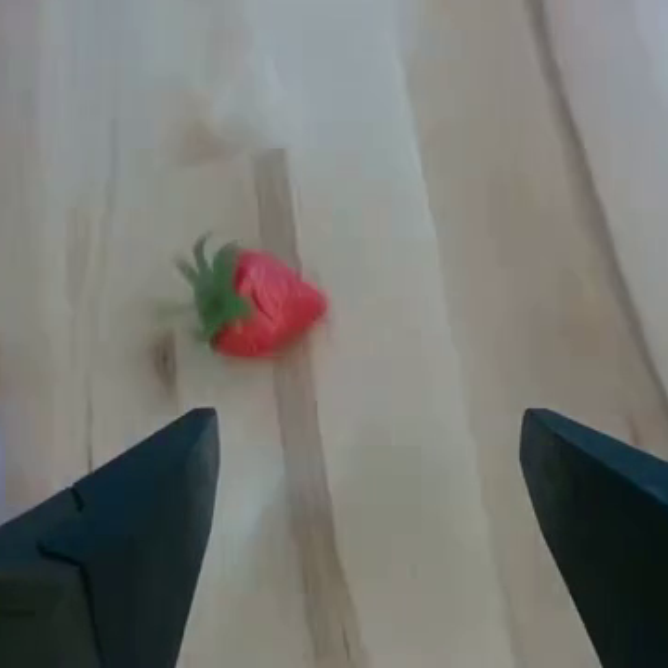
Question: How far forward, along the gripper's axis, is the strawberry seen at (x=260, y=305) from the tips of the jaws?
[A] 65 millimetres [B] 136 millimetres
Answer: [A] 65 millimetres

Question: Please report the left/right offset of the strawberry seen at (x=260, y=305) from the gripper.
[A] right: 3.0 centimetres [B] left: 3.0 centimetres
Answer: [B] left: 3.0 centimetres

